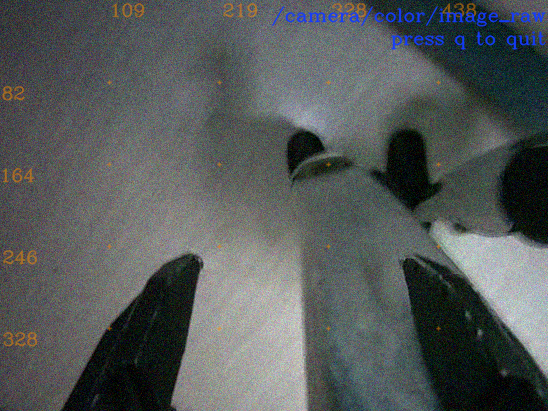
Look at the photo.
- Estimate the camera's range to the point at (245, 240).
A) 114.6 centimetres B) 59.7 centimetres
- B)
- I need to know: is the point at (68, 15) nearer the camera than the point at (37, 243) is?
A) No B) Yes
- B)
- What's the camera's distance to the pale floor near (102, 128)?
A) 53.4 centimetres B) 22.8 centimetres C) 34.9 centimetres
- A)
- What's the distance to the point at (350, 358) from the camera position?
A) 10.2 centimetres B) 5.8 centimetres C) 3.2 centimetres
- A)
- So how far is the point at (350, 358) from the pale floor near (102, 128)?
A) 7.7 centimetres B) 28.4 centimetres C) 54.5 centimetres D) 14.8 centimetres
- C)
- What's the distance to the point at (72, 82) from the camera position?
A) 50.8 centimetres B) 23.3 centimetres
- A)
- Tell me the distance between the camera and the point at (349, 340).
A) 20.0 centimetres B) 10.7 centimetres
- B)
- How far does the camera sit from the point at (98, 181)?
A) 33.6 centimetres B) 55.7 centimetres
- B)
